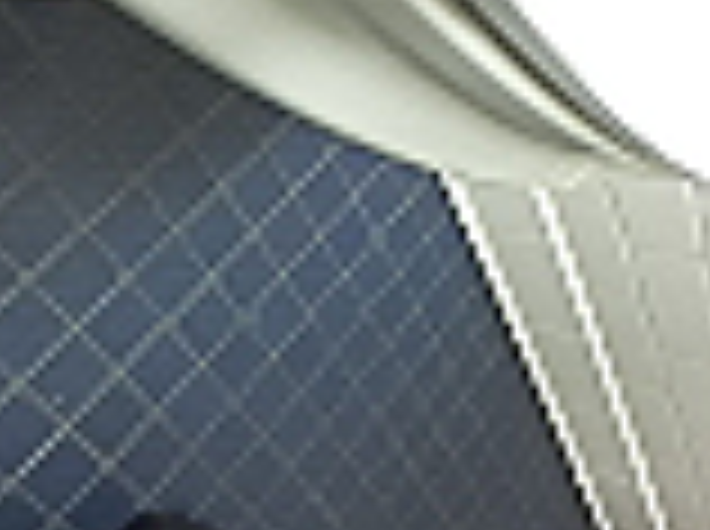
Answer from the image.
Q1. What's nearer the camera in this picture, point <453, 238> or point <22, 148>?
A1. point <22, 148>

Q2. Tell me the distance from the viewpoint to point <642, 444>. Answer in inches.
A2. approximately 40.0 in

Q3. Does point <417, 489> fall at a range of less than 18 in from the camera? Write 1 for yes and 0 for no.
A3. 0

Q4. Does point <696, 498> or point <274, 462> sit farther from the camera?
A4. point <696, 498>

